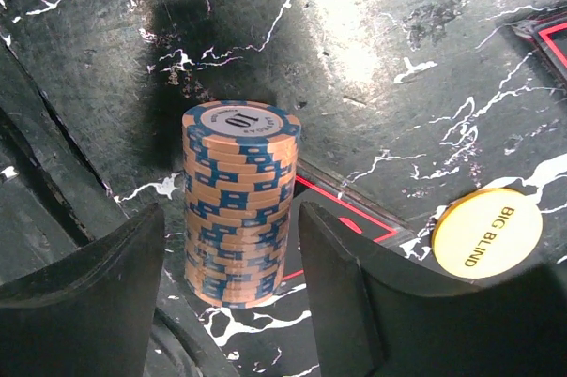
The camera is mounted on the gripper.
[request] In a straight line, how far is the orange BIG BLIND disc from the fingertips?
[reply] roughly 120 mm
